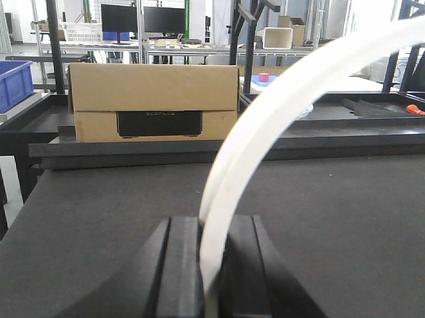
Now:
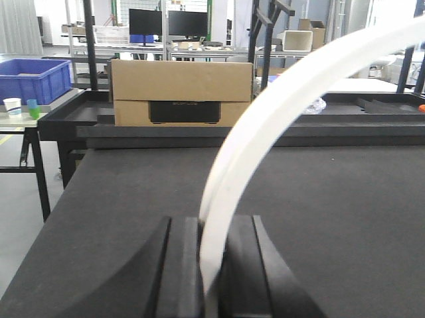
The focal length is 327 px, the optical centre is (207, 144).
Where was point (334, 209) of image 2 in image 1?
[341, 244]
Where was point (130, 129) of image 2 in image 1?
[95, 145]
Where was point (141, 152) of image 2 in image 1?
[110, 172]
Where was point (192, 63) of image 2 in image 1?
[168, 67]
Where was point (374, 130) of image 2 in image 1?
[372, 140]
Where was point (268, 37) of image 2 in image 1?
[251, 34]
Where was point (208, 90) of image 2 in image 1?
[187, 98]
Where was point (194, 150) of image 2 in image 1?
[172, 167]
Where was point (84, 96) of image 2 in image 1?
[48, 101]
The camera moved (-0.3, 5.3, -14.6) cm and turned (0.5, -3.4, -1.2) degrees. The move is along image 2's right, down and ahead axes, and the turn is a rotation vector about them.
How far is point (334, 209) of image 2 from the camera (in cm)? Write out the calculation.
Match in image 1: (341, 244)
Lens distortion: small
With the camera's turn undone = (341, 244) rotated by (-0.5, 3.4, 1.2) degrees = (362, 253)
Disparity in y = 253 − 209 = 44 px
Pixels from centre = 253 − 144 = 109 px
Depth = (focal length × move down − pixels from centre × move ahead) ÷ disparity = (327 × 5.3 − 109 × (-14.6)) ÷ 44 = (1733.1 − (-1591.4)) ÷ 44 = 3324.5 ÷ 44 = 75.6 cm
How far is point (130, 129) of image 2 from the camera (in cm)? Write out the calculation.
Match in image 1: (95, 145)
Lens distortion: small
With the camera's turn undone = (95, 145) rotated by (-0.5, 3.4, 1.2) degrees = (116, 146)
Disparity in y = 146 − 129 = 17 px
Pixels from centre = 146 − 144 = 2 px
Depth = (focal length × move down − pixels from centre × move ahead) ÷ disparity = (327 × 5.3 − 2 × (-14.6)) ÷ 17 = (1733.1 − (-29.2)) ÷ 17 = 1762.3 ÷ 17 = 103.7 cm
